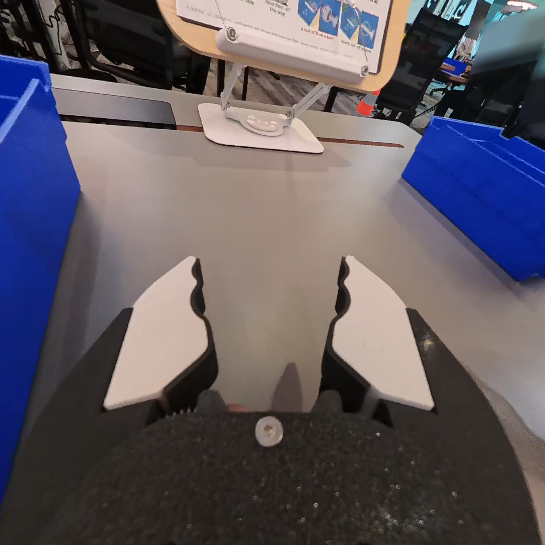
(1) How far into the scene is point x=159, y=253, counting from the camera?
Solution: Around 21.8 centimetres.
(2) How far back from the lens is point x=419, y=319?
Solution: Around 8.3 centimetres.
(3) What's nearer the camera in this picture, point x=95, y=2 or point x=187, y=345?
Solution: Point x=187, y=345.
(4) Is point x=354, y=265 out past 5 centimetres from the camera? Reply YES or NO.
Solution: YES.
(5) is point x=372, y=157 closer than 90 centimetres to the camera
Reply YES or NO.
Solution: YES.
